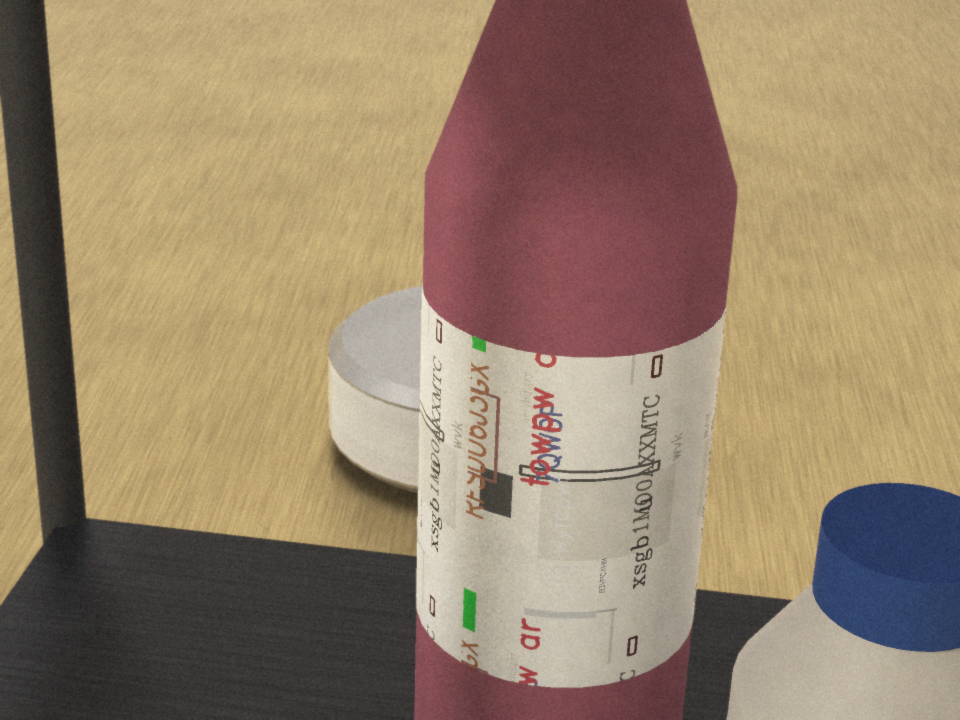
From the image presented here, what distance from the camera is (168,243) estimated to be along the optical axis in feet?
2.26

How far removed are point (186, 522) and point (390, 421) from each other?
0.215ft

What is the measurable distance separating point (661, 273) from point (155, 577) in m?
0.20

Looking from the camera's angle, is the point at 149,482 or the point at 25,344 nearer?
the point at 25,344

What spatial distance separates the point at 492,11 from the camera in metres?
0.32

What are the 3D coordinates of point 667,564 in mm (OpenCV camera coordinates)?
(37, 41, 355)

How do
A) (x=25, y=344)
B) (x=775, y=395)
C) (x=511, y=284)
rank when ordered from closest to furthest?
(x=511, y=284)
(x=25, y=344)
(x=775, y=395)

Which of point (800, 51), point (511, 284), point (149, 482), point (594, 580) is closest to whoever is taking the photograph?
point (511, 284)

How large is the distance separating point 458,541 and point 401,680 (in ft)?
0.27

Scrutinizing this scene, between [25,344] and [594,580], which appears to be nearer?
[594,580]

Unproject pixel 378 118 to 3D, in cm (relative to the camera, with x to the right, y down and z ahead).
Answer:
(-4.7, -11.2, 82.4)

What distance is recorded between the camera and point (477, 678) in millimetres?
364

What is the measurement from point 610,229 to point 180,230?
0.41 meters

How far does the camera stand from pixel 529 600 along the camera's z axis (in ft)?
1.15

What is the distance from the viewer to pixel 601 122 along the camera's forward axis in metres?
0.31

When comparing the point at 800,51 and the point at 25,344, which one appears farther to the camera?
the point at 800,51

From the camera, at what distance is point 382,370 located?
52.5 cm

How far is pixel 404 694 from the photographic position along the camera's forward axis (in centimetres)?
41.9

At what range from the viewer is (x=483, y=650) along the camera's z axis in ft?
1.18

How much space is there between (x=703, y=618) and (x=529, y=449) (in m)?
0.13

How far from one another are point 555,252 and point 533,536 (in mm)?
60

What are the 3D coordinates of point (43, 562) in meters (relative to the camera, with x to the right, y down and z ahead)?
(-0.114, 0.053, 0.463)

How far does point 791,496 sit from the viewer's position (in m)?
0.54
